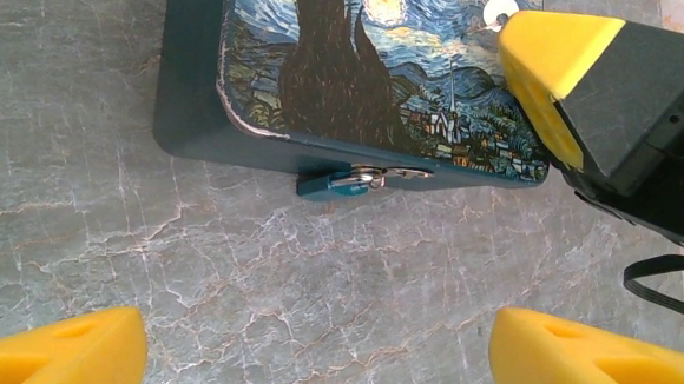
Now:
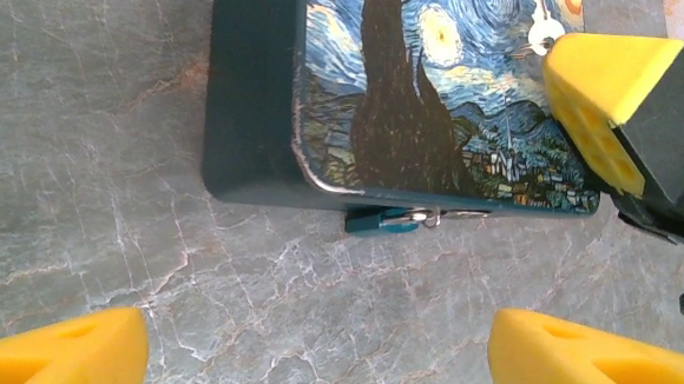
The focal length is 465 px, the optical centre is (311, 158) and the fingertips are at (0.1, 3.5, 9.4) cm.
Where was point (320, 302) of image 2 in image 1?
[301, 269]
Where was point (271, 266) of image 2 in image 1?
[258, 230]
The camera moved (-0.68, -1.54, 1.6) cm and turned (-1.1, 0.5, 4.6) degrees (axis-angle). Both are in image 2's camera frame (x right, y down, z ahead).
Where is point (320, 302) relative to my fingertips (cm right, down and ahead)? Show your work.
Match in image 1: (301, 269)
Lens distortion: small
With the camera's turn undone = (301, 269) rotated by (1.1, -0.5, -4.6) degrees = (306, 260)
Disparity in y = 260 - 302 = -42 px
Pixels from centre = 260 - 158 = 102 px
Depth = (focal length * move down - pixels from centre * move ahead) / disparity = (465 * (-1.54) - 102 * 1.6) / (-42) = (-716.1 - 163.2) / (-42) = -879.3 / (-42) = 20.9 cm
Right of the camera = (x - centre x) * depth / focal length = (320 - 311) * 20.9 / 465 = 0.4 cm
Down from the camera = (y - centre y) * depth / focal length = (302 - 158) * 20.9 / 465 = 6.5 cm
Offset = (right, down, depth) - fingertips = (0.4, 6.5, 20.9) - (0.1, 3.5, 9.4) = (0.3, 3.0, 11.5) cm
Would closing now pinch that exact spot? no
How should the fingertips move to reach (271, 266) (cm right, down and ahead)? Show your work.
Match in image 1: (258, 230)
Lens distortion: small
With the camera's turn undone = (258, 230) rotated by (1.1, -0.5, -4.6) degrees = (260, 225)
Disparity in y = 225 - 266 = -41 px
Pixels from centre = 225 - 158 = 67 px
Depth = (focal length * move down - pixels from centre * move ahead) / disparity = (465 * (-1.54) - 67 * 1.6) / (-41) = (-716.1 - 107.2) / (-41) = -823.3 / (-41) = 20.1 cm
Right of the camera = (x - centre x) * depth / focal length = (271 - 311) * 20.1 / 465 = -1.7 cm
Down from the camera = (y - centre y) * depth / focal length = (266 - 158) * 20.1 / 465 = 4.7 cm
Offset = (right, down, depth) - fingertips = (-1.7, 4.7, 20.1) - (0.1, 3.5, 9.4) = (-1.8, 1.2, 10.7) cm
Would closing now pinch that exact spot? no
